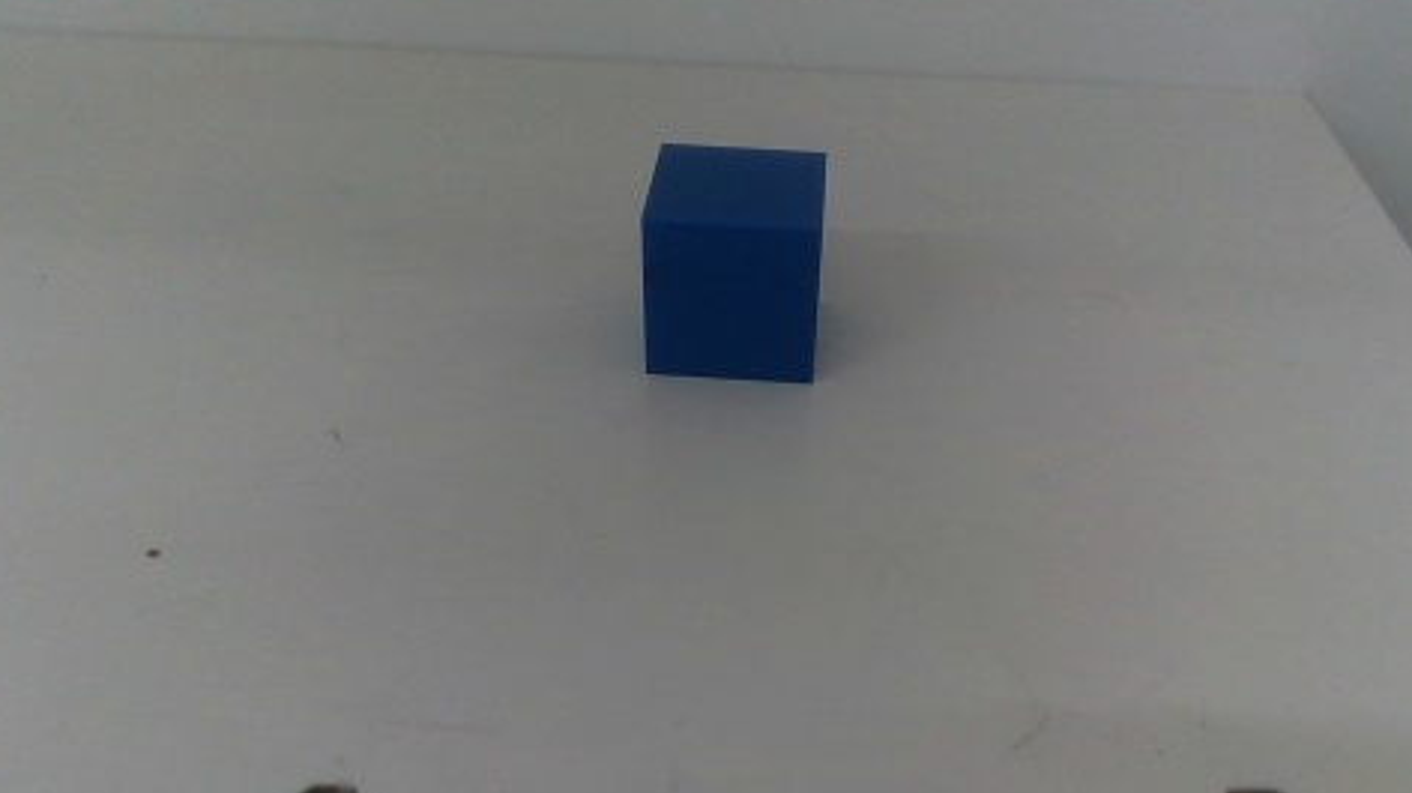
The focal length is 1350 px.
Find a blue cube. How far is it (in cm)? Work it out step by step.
Location: (734, 264)
Edge pixels: (724, 379), (737, 149)
Size in the image = √((737 - 724)² + (379 - 149)²) = 230 px
Physical size ≈ 7.2 cm
Distance from the camera = focal length × physical size / size in the image = 1350 × 7.2 / 230 = 42.3 cm
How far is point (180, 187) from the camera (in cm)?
50.6
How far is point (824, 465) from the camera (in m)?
0.386
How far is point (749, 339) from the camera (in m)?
0.402
